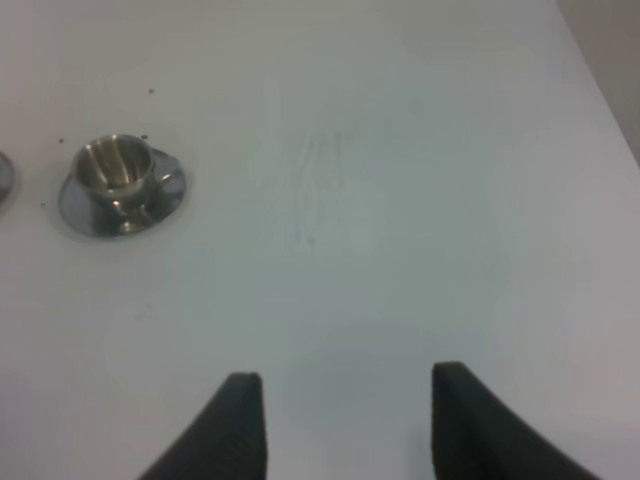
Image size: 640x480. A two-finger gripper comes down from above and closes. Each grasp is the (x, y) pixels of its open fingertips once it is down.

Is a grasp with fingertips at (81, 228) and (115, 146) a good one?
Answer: Yes

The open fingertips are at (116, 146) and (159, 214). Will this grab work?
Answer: Yes

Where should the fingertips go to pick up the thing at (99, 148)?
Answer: [[56, 184], [170, 151]]

